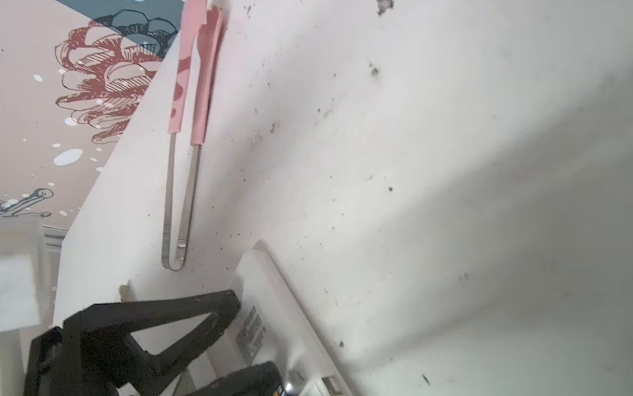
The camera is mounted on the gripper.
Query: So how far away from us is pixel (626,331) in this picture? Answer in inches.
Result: 4.4 in.
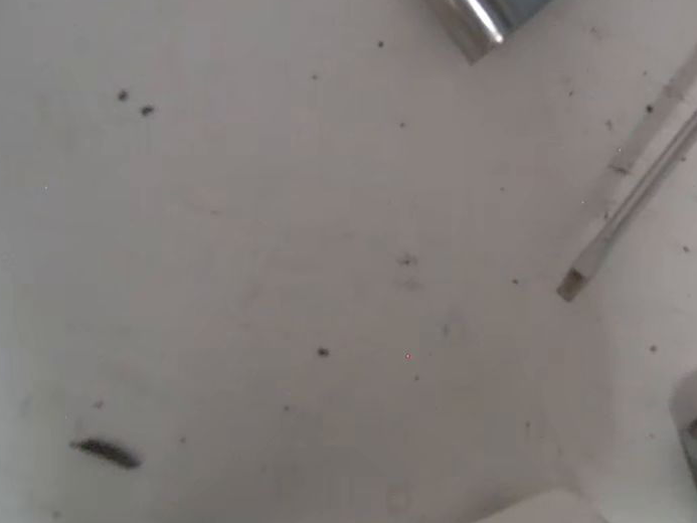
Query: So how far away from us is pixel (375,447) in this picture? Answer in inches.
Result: 4.3 in.
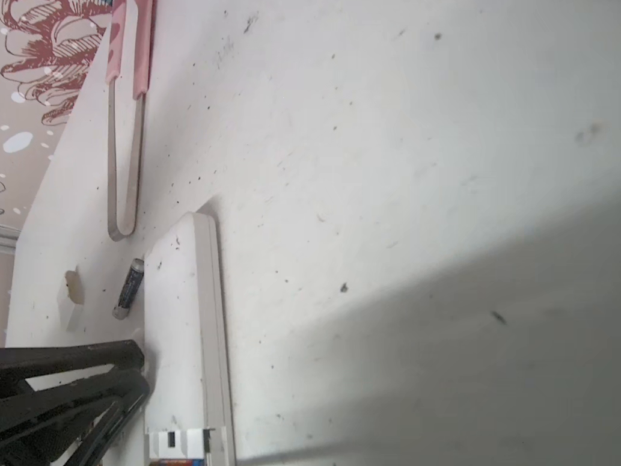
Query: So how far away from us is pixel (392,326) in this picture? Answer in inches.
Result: 4.8 in.
